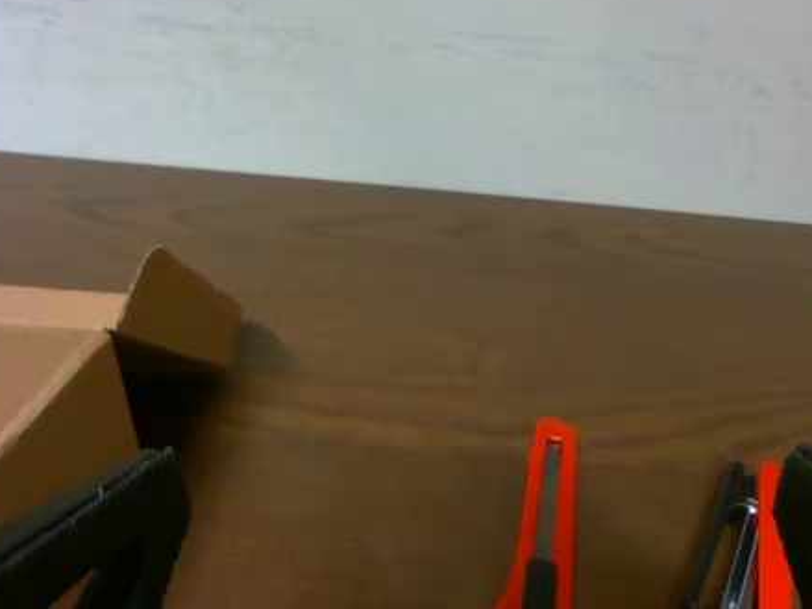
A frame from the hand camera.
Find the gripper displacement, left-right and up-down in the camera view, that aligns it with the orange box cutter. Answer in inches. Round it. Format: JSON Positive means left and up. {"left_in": -1, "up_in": -6}
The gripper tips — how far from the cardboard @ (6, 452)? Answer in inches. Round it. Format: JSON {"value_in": 6}
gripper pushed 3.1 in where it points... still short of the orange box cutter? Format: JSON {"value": true}
